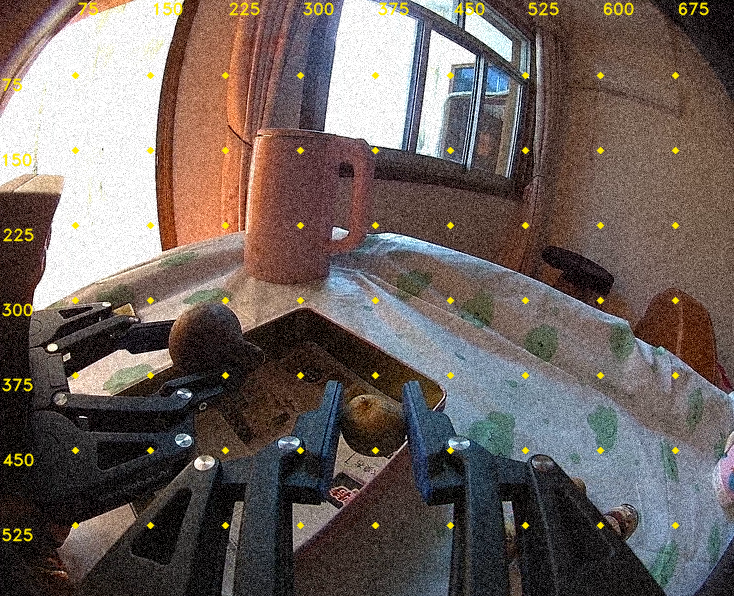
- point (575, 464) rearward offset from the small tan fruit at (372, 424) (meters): 0.07
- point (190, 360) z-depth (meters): 0.13
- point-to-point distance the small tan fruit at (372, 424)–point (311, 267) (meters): 0.33
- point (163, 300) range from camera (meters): 0.31
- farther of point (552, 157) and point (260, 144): point (552, 157)
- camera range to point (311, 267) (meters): 0.40
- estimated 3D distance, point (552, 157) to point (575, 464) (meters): 2.59
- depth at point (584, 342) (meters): 0.28
